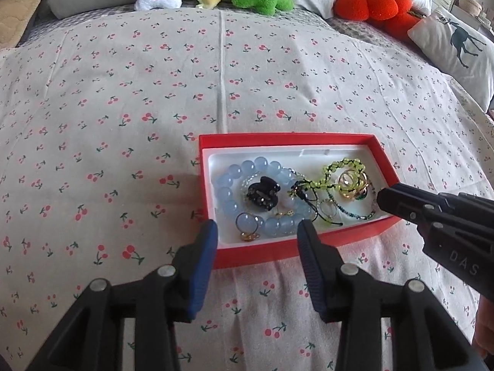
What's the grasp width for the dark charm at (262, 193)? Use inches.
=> 0.9in.
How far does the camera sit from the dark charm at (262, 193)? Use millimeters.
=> 169mm.
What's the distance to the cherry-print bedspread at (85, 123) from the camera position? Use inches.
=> 8.6in.
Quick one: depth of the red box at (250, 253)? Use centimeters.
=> 14.8cm.
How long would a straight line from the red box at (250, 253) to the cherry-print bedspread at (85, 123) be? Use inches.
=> 9.3in.
